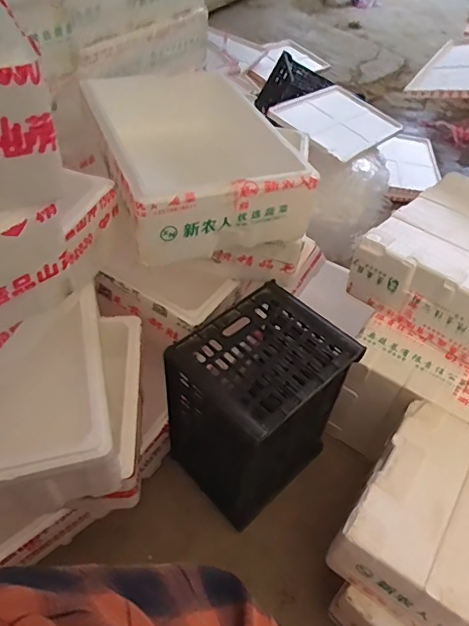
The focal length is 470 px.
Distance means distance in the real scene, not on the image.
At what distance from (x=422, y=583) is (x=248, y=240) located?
0.770 meters

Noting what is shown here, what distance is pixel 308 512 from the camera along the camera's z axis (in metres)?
1.354

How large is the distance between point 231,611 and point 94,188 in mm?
751

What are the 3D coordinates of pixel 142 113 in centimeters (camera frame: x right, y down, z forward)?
(-24.7, -53.4, 127.0)

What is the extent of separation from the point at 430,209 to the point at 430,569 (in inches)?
37.32

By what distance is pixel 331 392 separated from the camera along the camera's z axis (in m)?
1.185

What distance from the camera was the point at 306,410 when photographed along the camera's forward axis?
1099 millimetres

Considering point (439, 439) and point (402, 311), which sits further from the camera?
point (402, 311)

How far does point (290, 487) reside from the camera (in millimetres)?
1407

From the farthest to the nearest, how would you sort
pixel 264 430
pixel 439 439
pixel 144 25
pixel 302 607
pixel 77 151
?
1. pixel 144 25
2. pixel 77 151
3. pixel 302 607
4. pixel 439 439
5. pixel 264 430

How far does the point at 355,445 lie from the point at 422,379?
1.136 feet

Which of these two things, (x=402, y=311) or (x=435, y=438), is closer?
(x=435, y=438)

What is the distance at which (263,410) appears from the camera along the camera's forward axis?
997 mm

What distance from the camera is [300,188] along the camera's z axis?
102.2 centimetres

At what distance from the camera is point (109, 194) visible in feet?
3.078

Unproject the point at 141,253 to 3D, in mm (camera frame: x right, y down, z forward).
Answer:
(-195, -124, 989)

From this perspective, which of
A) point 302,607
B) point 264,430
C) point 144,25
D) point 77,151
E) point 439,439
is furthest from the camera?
point 144,25

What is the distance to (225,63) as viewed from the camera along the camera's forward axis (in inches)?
99.33

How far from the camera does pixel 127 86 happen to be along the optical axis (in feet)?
4.067

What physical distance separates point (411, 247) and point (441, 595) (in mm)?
786

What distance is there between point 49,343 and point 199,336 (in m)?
0.341

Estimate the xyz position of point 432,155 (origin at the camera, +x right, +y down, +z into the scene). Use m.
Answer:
(1.092, -0.868, 2.613)

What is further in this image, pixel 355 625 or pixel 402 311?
pixel 402 311
